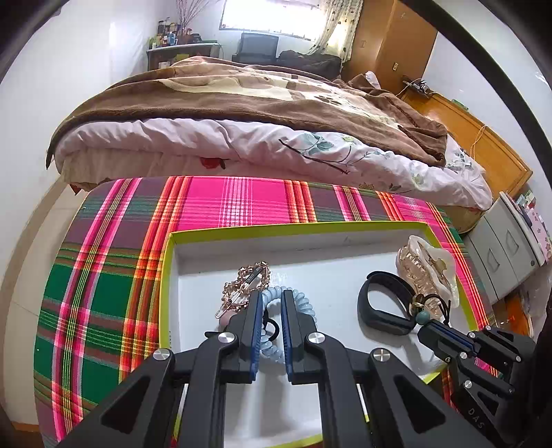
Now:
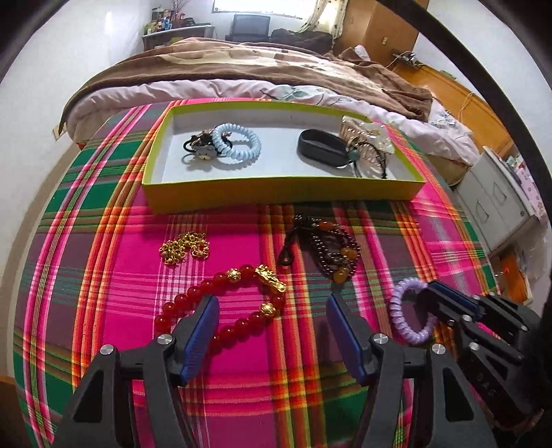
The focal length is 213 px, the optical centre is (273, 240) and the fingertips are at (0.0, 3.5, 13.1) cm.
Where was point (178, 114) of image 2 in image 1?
[181, 244]
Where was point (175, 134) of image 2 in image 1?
[181, 275]
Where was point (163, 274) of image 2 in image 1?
out of view
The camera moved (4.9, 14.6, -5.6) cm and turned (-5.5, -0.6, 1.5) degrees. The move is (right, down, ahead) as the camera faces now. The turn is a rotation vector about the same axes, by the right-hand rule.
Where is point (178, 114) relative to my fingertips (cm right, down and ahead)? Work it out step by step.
Same point in image 1: (181, 244)
Lens distortion: too large to triangulate
Estimated depth ≈ 20.8 cm
Right of the camera ≈ -11.7 cm
Down from the camera ≈ -15.6 cm
From the fingertips = (right, down, depth) - fingertips = (-11.7, -15.6, 20.8) - (0.0, 3.5, 13.1) = (-11.7, -19.1, 7.7) cm
Would the fingertips close on that exact spot? no
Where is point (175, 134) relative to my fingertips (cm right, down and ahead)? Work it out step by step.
Same point in image 1: (181, 275)
Lens distortion: too large to triangulate
Estimated depth ≈ 21.6 cm
Right of the camera ≈ -12.1 cm
Down from the camera ≈ -13.0 cm
From the fingertips = (right, down, depth) - fingertips = (-12.1, -13.0, 21.6) - (0.0, 3.5, 13.1) = (-12.1, -16.5, 8.5) cm
Would the fingertips close on that exact spot? no
